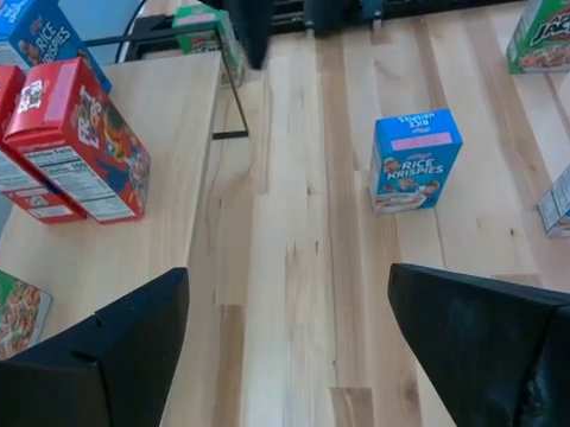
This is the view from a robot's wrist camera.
What length does the red box at pixel (70, 134) have, in inches? Answer in a sentence.
Answer: Physically, the red box at pixel (70, 134) is about 5.0in in length.
Do you know how wide the red box at pixel (70, 134) is, in inches? Answer in a sentence.
Answer: The width across the red box at pixel (70, 134) works out to 3.0in.
Estimate the distance that separates the blue box at pixel (418, 138) and the green cereal box at pixel (558, 24). [inches] Answer in a sentence.
Answer: Taking depth into account, the blue box at pixel (418, 138) and the green cereal box at pixel (558, 24) are 11.0in apart.
which is nearer, the green cereal box at pixel (558, 24) or the red box at pixel (70, 134)
Answer in a sentence.
Answer: In the depth comparison of the green cereal box at pixel (558, 24) and the red box at pixel (70, 134), the closer one is the red box.
